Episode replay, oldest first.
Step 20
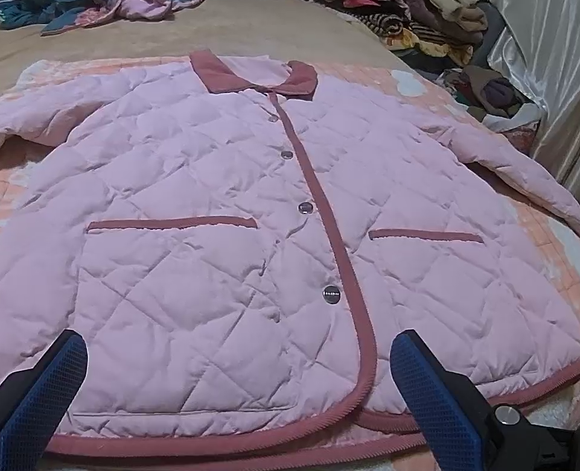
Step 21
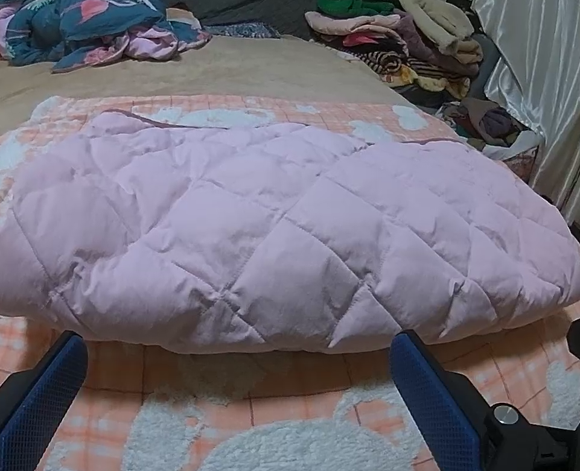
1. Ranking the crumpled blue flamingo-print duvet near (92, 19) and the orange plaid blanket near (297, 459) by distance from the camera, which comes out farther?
the crumpled blue flamingo-print duvet
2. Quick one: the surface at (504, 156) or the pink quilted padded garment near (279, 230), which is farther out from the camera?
the surface at (504, 156)
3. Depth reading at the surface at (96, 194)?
around 23.8 centimeters
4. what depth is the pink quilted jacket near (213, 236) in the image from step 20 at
around 29.4 centimeters
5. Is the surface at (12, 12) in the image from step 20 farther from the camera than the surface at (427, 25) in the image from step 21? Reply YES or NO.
NO
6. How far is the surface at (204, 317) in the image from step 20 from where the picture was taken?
around 24.4 centimeters
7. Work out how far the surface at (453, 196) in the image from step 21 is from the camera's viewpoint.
around 34.3 centimeters
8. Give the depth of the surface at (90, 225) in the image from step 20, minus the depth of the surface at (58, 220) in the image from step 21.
8.1 centimeters
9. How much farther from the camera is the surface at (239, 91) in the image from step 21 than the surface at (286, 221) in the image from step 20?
53.7 centimeters
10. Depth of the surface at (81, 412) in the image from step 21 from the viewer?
around 21.1 centimeters
